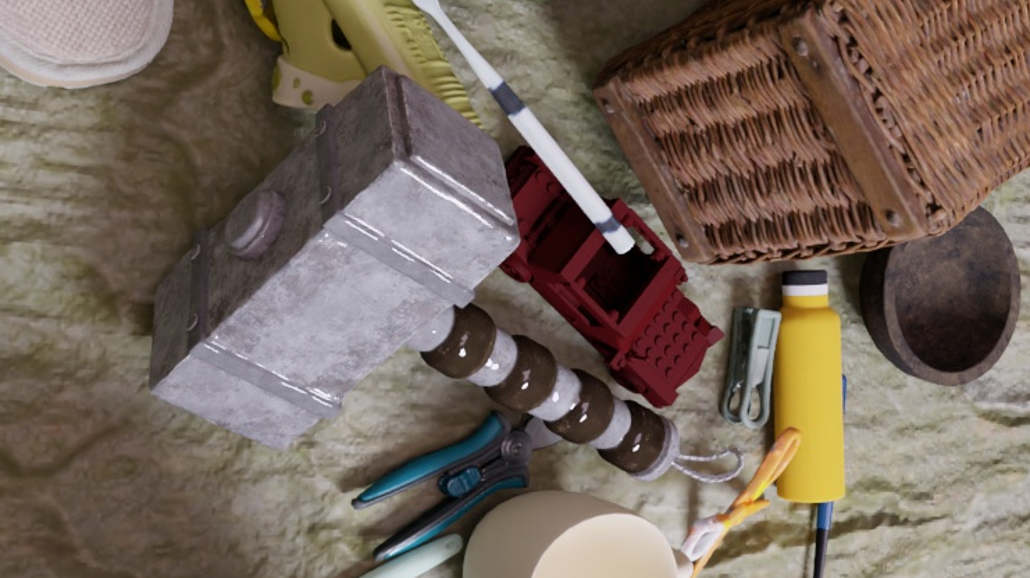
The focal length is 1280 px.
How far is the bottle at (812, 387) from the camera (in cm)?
80.9
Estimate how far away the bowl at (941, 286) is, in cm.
84.8
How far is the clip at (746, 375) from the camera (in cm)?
79.7
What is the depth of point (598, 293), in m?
0.693
